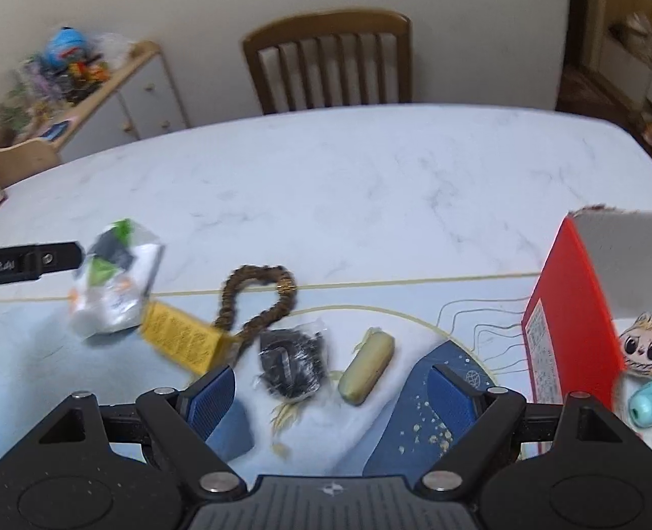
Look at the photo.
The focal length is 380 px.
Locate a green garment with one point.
I can't find the green garment in this picture.
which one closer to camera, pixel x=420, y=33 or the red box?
The red box
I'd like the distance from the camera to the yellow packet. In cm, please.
24.9 cm
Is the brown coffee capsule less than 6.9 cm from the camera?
I can't find the brown coffee capsule in this picture.
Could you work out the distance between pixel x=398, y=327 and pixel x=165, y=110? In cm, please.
108.0 cm
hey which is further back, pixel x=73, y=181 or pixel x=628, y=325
Pixel x=73, y=181
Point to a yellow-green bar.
x=368, y=362
